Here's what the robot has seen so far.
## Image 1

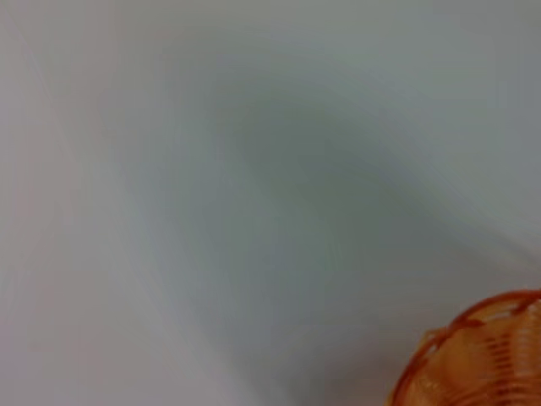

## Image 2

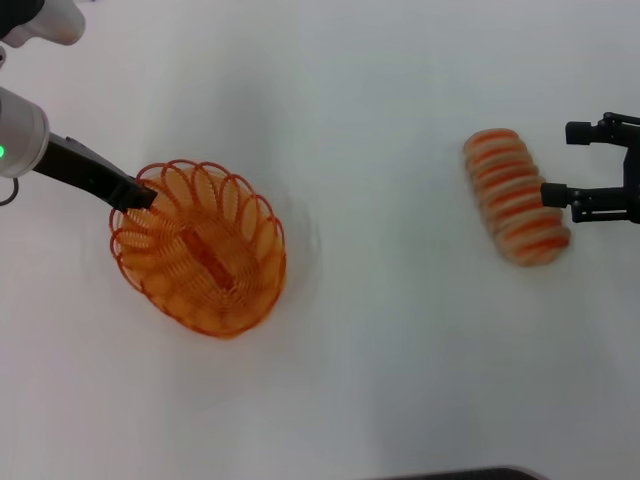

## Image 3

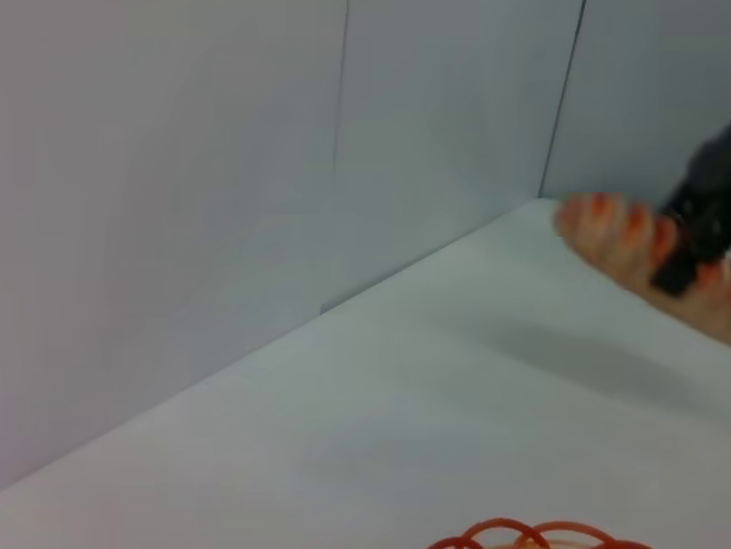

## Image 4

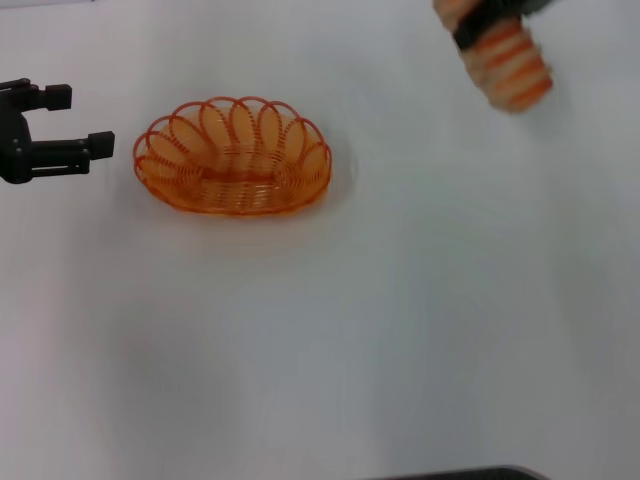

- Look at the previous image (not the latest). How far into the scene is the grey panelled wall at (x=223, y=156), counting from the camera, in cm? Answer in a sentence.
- I'd estimate 47.4 cm.
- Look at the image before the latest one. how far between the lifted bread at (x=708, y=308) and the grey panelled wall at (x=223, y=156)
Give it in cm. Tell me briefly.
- Roughly 29.0 cm.
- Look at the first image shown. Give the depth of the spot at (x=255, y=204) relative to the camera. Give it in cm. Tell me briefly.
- 24.8 cm.
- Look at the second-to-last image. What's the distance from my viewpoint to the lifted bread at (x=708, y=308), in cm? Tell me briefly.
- 49.0 cm, roughly.
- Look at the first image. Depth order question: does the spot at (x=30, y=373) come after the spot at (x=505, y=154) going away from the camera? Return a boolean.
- false
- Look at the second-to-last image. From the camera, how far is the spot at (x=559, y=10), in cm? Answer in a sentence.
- The camera is 78.4 cm from the spot at (x=559, y=10).
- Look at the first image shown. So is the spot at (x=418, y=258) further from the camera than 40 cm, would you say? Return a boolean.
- false
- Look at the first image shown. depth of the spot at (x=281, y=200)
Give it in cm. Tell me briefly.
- Approximately 25.1 cm.
